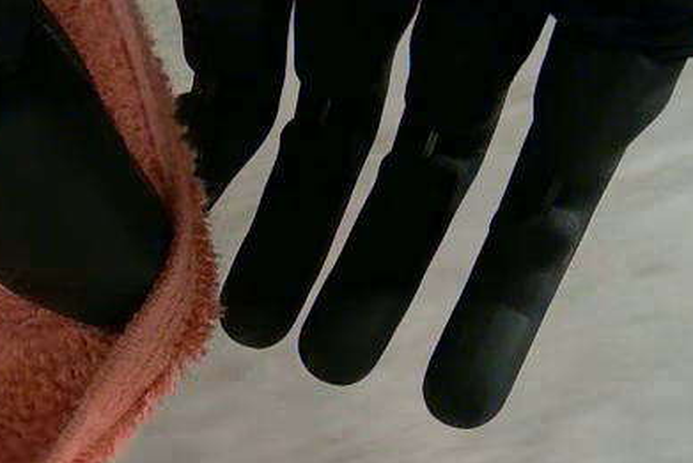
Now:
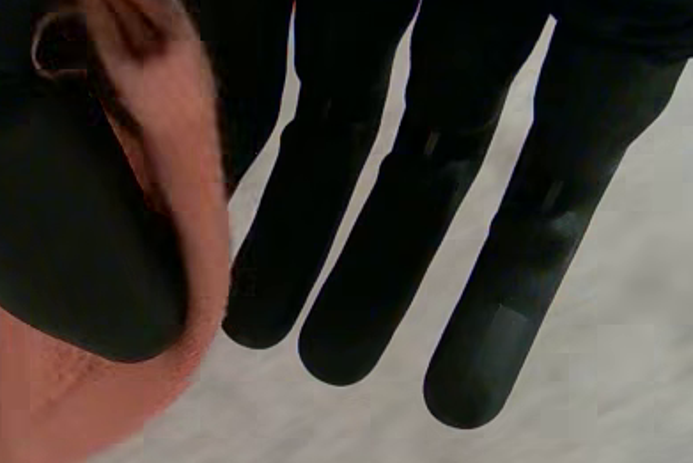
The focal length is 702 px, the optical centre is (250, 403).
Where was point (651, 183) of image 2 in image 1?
out of view
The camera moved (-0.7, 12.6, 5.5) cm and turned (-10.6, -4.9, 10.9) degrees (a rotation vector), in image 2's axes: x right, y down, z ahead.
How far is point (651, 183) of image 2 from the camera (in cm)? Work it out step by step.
Same point in image 1: out of view, so can't triangulate
Estimated depth ≈ 51.6 cm
